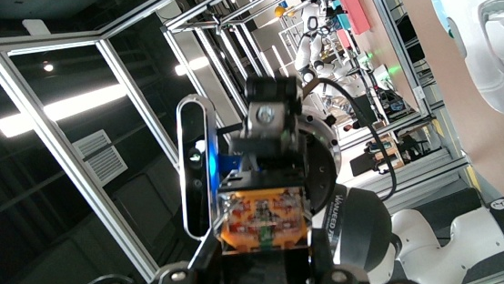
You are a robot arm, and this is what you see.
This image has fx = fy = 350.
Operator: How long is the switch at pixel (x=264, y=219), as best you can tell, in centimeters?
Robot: It measures roughly 3.2 cm.
